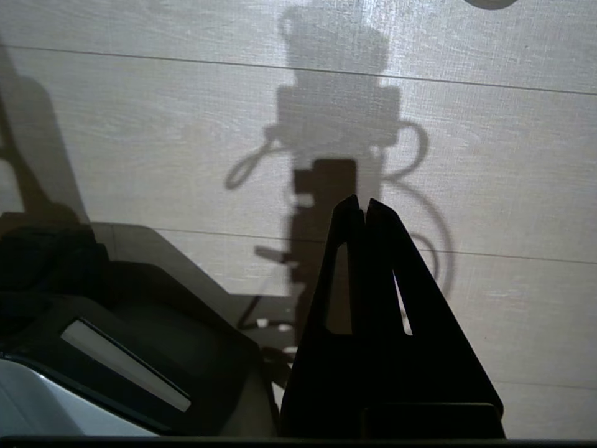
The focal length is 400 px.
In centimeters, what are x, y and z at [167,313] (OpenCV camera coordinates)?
(-15.4, 10.6, 48.5)

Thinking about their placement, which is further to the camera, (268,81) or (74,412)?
(268,81)

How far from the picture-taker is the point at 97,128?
466mm

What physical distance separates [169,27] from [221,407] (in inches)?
14.91

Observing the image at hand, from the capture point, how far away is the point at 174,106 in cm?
44.8

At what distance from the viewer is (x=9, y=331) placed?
0.976 ft

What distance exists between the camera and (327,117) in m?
0.44

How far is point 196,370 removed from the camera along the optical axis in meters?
0.42

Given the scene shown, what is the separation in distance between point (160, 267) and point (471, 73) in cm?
43.4

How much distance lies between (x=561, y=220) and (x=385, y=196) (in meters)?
0.21

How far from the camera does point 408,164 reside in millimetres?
445

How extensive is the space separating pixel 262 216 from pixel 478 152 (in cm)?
26.0

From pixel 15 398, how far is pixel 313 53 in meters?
0.38

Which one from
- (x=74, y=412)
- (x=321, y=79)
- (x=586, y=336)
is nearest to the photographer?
(x=74, y=412)

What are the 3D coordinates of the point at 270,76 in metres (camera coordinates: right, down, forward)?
(-0.029, -0.156, 0.426)

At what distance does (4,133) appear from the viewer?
18.81 inches

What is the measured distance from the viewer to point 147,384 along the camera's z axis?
327mm

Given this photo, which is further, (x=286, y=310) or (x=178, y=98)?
(x=286, y=310)

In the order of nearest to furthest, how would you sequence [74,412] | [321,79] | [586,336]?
[74,412] → [321,79] → [586,336]

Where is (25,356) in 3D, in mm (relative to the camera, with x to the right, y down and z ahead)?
(-179, 88, 277)

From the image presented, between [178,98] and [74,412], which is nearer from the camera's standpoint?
[74,412]

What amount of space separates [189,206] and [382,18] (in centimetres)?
29.9

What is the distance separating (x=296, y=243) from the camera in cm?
49.6
